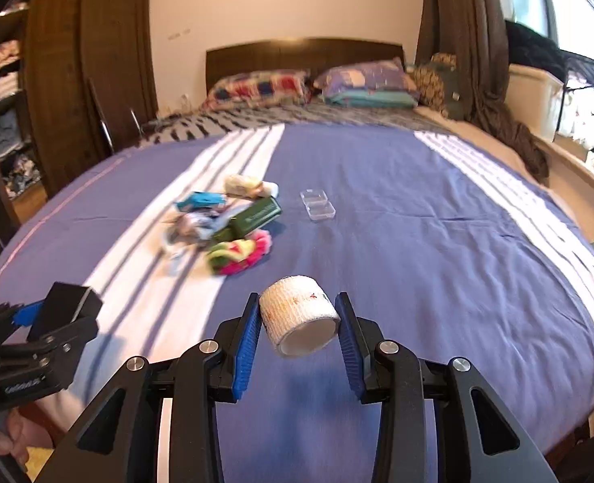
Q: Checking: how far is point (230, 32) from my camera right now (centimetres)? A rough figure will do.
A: Around 134 cm
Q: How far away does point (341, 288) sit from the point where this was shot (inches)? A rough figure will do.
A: Around 9 in
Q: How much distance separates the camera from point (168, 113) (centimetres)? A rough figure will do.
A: Around 172 cm
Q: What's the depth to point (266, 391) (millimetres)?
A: Around 147 mm
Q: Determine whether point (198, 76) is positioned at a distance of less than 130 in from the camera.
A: Yep
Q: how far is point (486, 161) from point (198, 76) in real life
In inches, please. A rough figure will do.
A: Around 79 in
